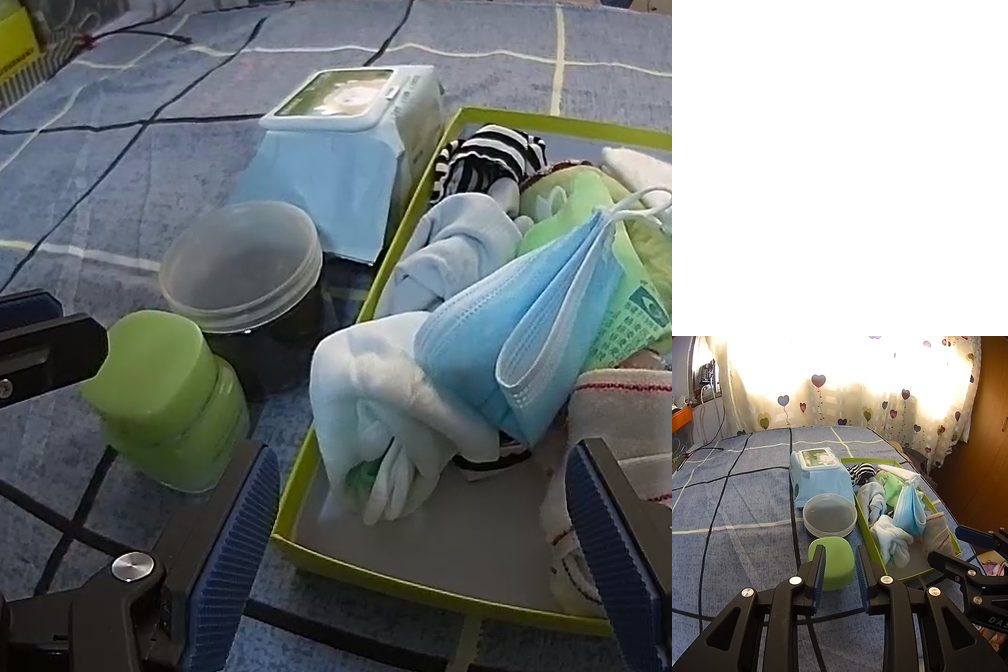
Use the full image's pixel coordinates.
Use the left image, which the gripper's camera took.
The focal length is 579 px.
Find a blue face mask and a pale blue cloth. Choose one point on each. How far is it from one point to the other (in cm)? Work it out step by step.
Blue face mask: at (516, 321), depth ≈ 18.9 cm
Pale blue cloth: at (384, 405), depth ≈ 18.6 cm
Gap in the image plane ≈ 5.1 cm
Depth gap = 18.9 − 18.6 = 0.3 cm
Total distance = √(gap in the image plane² + depth gap²) = √(5.1² + 0.3²) = 5.1 cm
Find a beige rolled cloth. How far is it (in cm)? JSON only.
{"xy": [637, 415], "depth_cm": 15.9}
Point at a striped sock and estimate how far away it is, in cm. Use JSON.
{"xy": [487, 157], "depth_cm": 27.0}
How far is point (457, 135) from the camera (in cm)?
34.8
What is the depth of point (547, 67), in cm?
46.6
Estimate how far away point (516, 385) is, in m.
0.17
